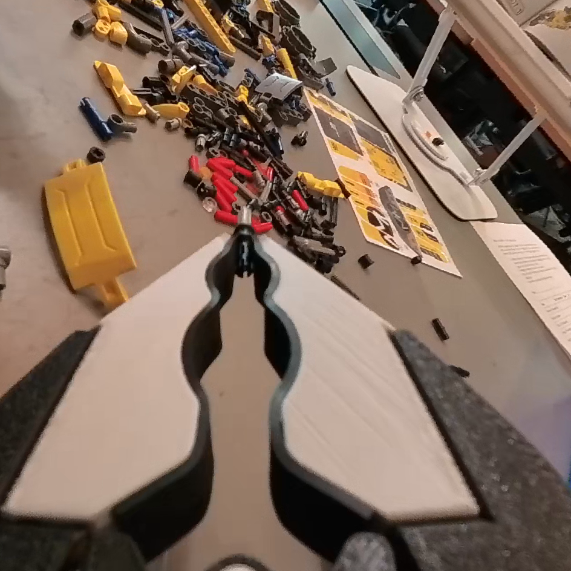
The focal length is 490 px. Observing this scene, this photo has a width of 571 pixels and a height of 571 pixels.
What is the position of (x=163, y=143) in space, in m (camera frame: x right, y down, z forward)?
(-0.067, -0.077, 0.260)

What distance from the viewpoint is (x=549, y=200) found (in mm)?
3585

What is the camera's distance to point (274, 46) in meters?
0.454

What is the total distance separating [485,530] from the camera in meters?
0.065

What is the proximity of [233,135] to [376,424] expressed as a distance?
0.260 m

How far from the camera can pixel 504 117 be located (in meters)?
1.811

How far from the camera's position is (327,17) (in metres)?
0.663

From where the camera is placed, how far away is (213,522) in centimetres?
16.0

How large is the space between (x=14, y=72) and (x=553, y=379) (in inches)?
17.96

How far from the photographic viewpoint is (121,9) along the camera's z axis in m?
0.313

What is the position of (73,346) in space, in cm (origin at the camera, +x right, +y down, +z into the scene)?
(-4.1, 1.2, 9.0)

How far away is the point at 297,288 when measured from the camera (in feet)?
0.361

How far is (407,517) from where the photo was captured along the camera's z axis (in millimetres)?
65

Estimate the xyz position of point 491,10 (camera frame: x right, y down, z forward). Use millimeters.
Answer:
(180, -245, 450)
